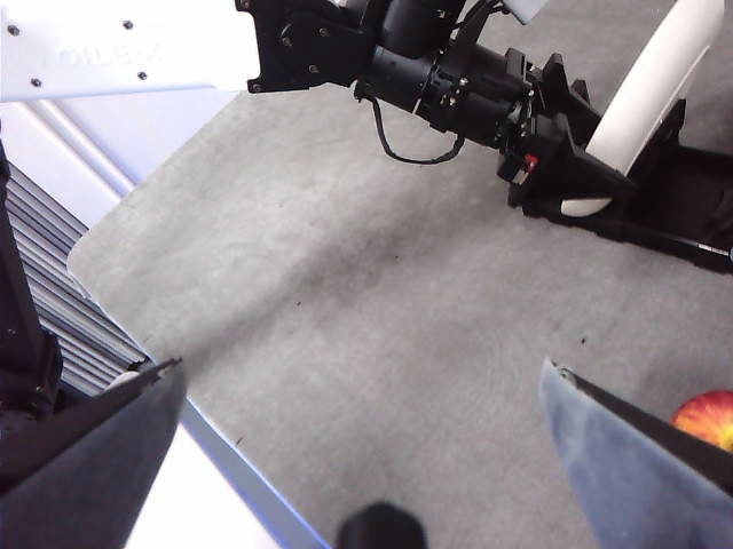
How much up-down offset separates the apple from the TCP's approach line in the tool frame?
Answer: Down 11.8 centimetres
how far forward along the tool axis is the apple relative to the finger tips
Answer: Approximately 13.9 centimetres
how much do we shift the wrist sideways to center the fingers on the apple
Answer: Right 19.5 centimetres
